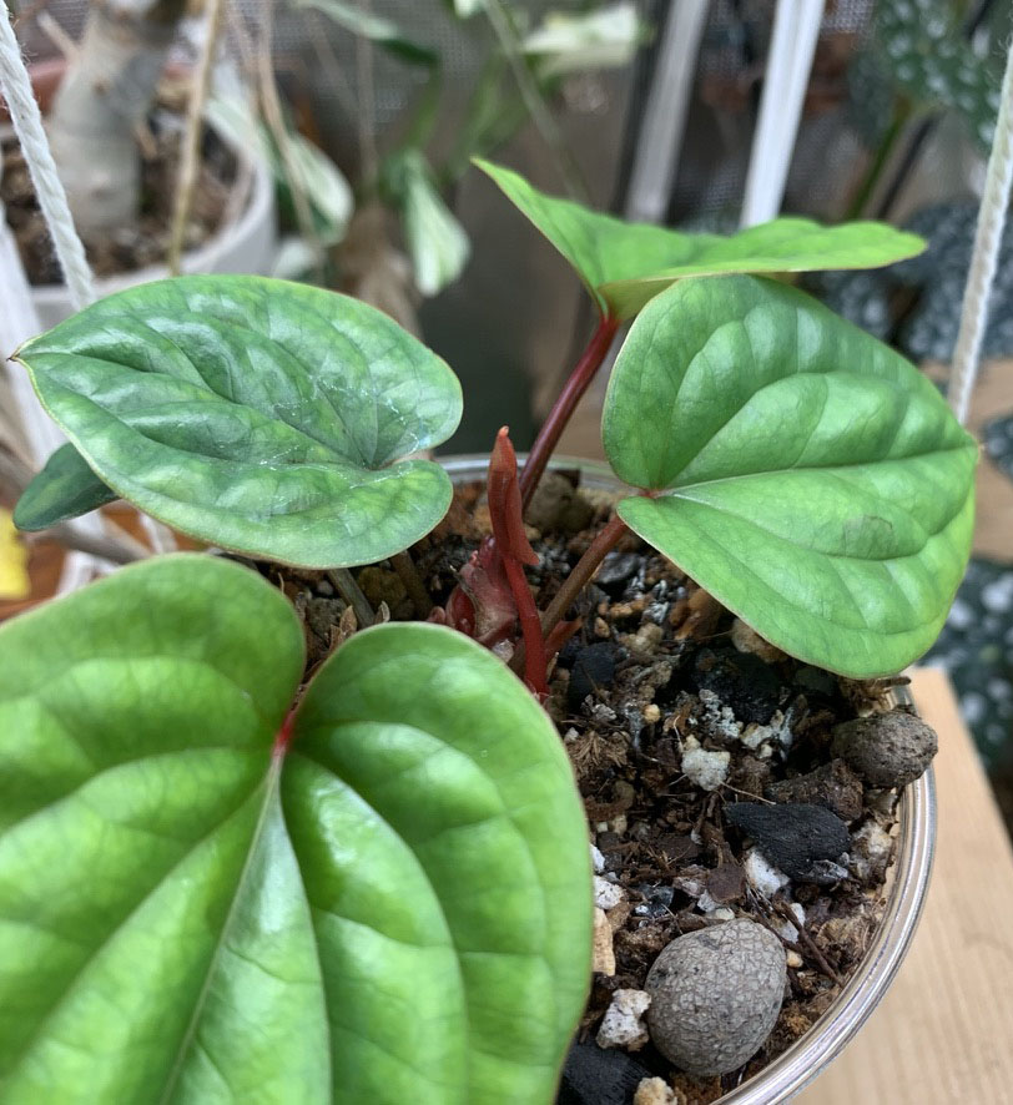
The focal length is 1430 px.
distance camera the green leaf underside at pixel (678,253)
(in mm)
270 millimetres
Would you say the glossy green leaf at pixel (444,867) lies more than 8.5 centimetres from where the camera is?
yes
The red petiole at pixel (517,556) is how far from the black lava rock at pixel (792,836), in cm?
6.5 centimetres
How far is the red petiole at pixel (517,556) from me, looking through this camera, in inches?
9.1 inches
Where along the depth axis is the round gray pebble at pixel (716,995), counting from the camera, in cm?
21.4 centimetres
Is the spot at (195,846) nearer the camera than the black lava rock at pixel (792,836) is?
yes
